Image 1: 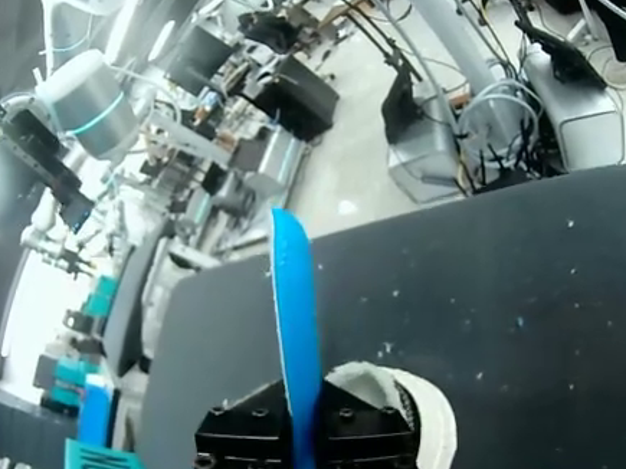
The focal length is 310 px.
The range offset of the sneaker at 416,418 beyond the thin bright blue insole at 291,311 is 0.024 metres.
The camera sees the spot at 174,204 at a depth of 3.249 metres.
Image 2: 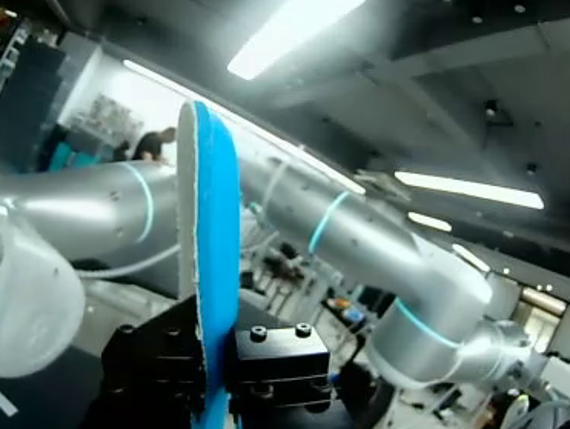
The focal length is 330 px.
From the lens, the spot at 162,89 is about 4.184 metres away.
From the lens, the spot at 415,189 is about 5.167 metres away.
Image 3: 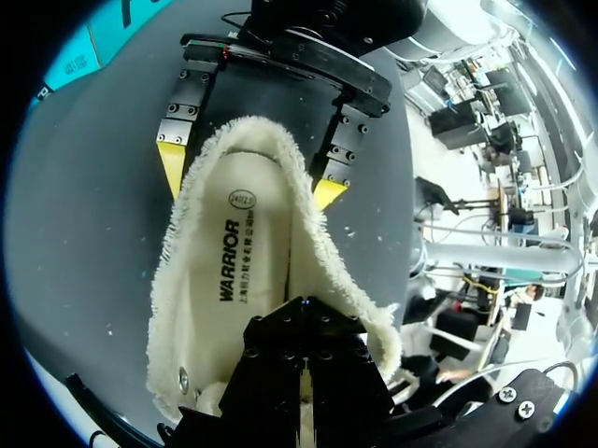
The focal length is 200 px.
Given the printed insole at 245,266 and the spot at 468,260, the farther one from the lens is the spot at 468,260.
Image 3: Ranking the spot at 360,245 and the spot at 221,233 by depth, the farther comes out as the spot at 360,245.
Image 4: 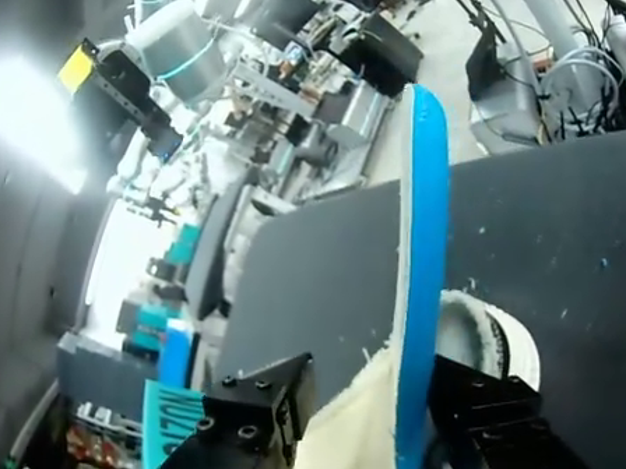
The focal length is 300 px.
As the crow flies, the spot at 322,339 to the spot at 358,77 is 2.109 metres.
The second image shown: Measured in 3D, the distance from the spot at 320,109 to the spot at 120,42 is 3.106 metres.
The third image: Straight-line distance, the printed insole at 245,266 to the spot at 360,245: 0.118 metres.
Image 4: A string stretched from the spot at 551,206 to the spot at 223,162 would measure 3.884 metres.
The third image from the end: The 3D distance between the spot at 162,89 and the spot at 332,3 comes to 3.282 metres.
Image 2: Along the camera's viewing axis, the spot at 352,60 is 2.979 metres out.
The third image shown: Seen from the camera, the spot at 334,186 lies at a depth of 0.121 metres.
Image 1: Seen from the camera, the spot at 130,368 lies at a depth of 0.960 metres.
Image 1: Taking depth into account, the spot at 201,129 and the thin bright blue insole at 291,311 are 2.371 metres apart.
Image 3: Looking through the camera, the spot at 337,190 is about 0.124 metres away.
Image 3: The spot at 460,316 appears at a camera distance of 1.303 metres.
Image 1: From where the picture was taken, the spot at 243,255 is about 2.128 metres away.
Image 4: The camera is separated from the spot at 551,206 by 0.136 metres.
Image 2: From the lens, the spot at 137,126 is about 4.109 metres away.
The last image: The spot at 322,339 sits 0.290 metres from the camera.
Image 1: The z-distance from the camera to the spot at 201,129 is 2.135 metres.
